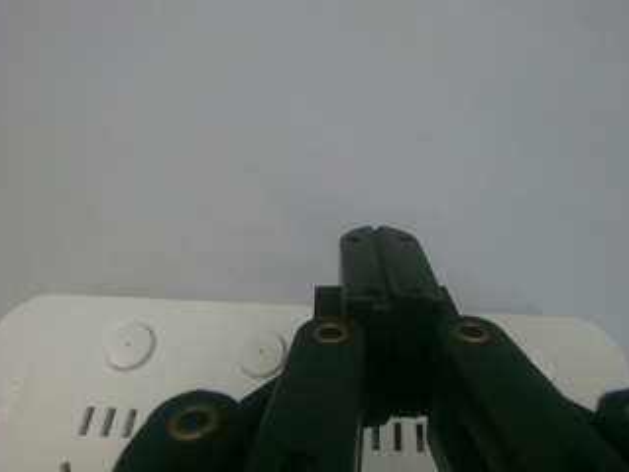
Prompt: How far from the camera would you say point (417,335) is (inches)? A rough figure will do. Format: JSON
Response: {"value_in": 3}

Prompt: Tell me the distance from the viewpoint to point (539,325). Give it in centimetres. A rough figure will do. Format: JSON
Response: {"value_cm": 13}

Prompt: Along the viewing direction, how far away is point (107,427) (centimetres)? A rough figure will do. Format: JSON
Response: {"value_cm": 12}

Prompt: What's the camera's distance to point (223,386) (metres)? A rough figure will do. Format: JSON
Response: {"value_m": 0.13}

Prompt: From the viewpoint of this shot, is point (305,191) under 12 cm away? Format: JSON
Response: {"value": false}

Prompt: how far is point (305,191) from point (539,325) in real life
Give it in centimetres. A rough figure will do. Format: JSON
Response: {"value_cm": 11}

